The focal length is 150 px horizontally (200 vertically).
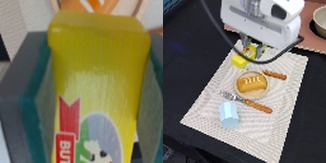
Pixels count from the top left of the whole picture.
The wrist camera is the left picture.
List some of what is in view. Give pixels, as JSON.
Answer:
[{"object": "packet", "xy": [96, 89]}, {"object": "plate", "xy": [126, 8]}]

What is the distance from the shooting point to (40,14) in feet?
0.686

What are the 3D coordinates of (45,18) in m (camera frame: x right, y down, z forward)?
(-0.049, -0.065, 0.210)

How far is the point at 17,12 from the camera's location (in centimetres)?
20.7

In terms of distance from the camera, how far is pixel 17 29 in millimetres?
214

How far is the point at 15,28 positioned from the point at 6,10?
19 mm

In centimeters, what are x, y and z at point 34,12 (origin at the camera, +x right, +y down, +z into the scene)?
(-6.1, -7.1, 20.8)

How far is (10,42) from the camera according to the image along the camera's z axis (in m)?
0.221

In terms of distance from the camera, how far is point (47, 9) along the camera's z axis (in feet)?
0.680

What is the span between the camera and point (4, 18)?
0.686 feet

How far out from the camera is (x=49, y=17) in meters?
0.210

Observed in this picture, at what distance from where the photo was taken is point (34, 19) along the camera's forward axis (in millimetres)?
211
